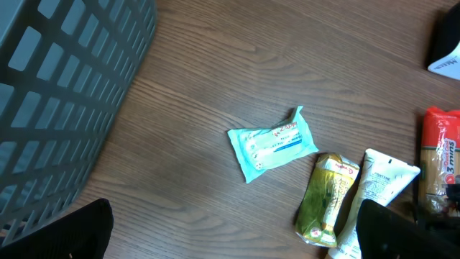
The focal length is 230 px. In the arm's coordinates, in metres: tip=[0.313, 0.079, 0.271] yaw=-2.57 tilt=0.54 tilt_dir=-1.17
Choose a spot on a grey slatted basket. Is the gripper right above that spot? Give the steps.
Grey slatted basket: at (75, 42)
Going straight down, the gripper lands at: (212, 165)
Offset right in the image ≈ -0.111 m
Offset up in the image ≈ 0.106 m
Image right, in the arm's axes = (cos(yaw), sin(yaw)) = (cos(-2.57), sin(-2.57)) = (-0.841, -0.541)
Image up, in the arm's axes = (-sin(yaw), cos(yaw)) = (0.541, -0.841)
Move = offset right * image right + offset up * image up = -0.111 * (-0.841, -0.541) + 0.106 * (0.541, -0.841) = (0.151, -0.029) m
New position = tip + move = (0.313, 0.079) + (0.151, -0.029) = (0.464, 0.050) m
Distance to move = sqrt(0.151^2 + (-0.029)^2) = 0.154 m
Lined up (within 0.02 m)? 0.154 >= 0.02, so no
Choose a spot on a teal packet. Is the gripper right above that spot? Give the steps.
Teal packet: at (267, 147)
Going straight down, the gripper lands at: (212, 165)
Offset right in the image ≈ 0.081 m
Offset up in the image ≈ 0.028 m
Image right, in the arm's axes = (cos(yaw), sin(yaw)) = (cos(-2.57), sin(-2.57)) = (-0.841, -0.541)
Image up, in the arm's axes = (-sin(yaw), cos(yaw)) = (0.541, -0.841)
Move = offset right * image right + offset up * image up = 0.081 * (-0.841, -0.541) + 0.028 * (0.541, -0.841) = (-0.053, -0.067) m
New position = tip + move = (0.313, 0.079) + (-0.053, -0.067) = (0.260, 0.012) m
Distance to move = sqrt((-0.053)^2 + (-0.067)^2) = 0.085 m
Lined up (within 0.02 m)? 0.085 >= 0.02, so no
